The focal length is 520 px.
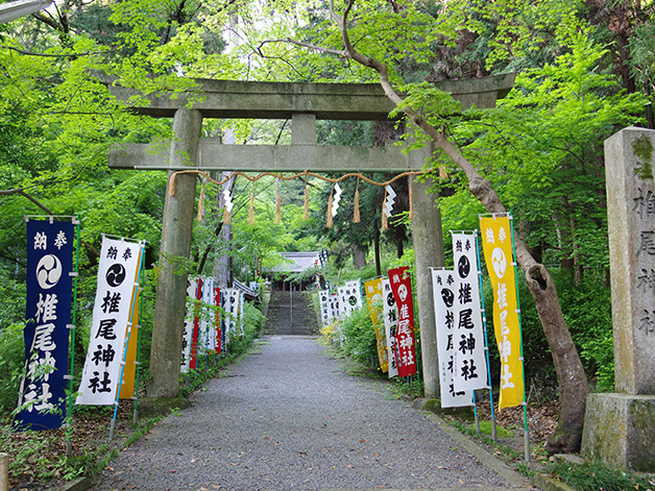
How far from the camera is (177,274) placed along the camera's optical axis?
28.2 ft

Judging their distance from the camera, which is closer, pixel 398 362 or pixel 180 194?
pixel 180 194

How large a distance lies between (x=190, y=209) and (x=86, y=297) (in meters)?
2.91

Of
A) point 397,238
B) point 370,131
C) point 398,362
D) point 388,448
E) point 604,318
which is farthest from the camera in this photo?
point 397,238

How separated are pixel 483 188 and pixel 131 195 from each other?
7250mm

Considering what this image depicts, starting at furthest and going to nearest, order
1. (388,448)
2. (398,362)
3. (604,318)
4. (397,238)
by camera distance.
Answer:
(397,238) > (398,362) > (604,318) > (388,448)

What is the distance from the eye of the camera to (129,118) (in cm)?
750

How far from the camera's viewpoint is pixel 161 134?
8.34 m

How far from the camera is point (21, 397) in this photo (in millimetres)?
5107

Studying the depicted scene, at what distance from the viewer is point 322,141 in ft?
62.2

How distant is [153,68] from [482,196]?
516 centimetres

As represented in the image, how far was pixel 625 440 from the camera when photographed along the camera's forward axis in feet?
15.7

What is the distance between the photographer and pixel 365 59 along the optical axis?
288 inches

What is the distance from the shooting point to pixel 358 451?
654 centimetres

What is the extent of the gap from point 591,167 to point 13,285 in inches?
417

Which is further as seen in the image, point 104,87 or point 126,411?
point 126,411

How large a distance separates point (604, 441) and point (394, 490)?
209 cm

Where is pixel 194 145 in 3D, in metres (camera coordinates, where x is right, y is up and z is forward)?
(-2.31, 1.74, 9.07)

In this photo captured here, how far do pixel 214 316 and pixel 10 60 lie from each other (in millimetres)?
9055

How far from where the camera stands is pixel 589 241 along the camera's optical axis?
8.47 meters

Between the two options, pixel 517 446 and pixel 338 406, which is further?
pixel 338 406

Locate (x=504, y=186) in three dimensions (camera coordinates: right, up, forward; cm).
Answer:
(297, 100, 884)

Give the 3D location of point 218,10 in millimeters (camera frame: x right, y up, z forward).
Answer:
(-2689, 5786, 12883)
